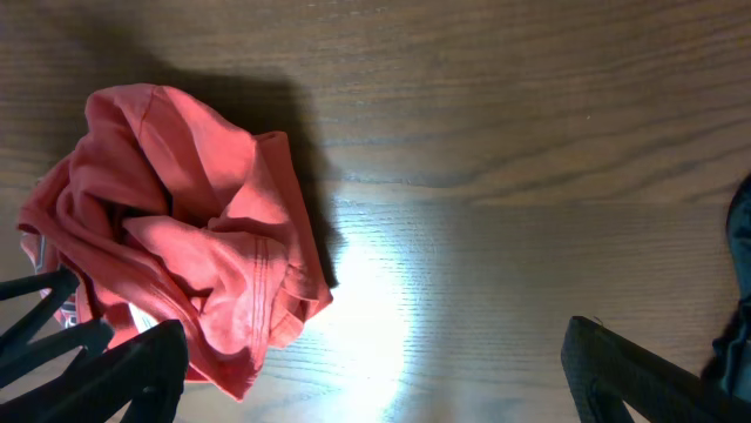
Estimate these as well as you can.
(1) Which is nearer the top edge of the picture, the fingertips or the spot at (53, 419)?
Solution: the fingertips
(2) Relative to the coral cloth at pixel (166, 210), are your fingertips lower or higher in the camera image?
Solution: lower
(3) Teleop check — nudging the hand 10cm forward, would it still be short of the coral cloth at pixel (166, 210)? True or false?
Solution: true
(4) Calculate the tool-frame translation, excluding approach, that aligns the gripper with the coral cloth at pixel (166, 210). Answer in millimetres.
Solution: left by 145mm / down by 40mm
